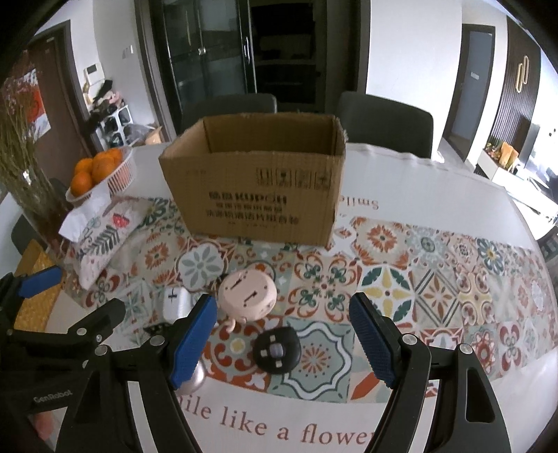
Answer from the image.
Q: Do you think the spot at 234,394 or the spot at 180,136 is closer to the camera?
A: the spot at 234,394
Q: the camera and the spot at 133,103 more than 60 cm apart? Reply YES or NO.
A: YES
Q: What's the depth of the spot at 240,332 in this frame? Answer in centimeters.
A: 24.7 cm
Q: does the spot at 306,125 sit further than 14 cm away from the lens
Reply YES or NO.
A: YES
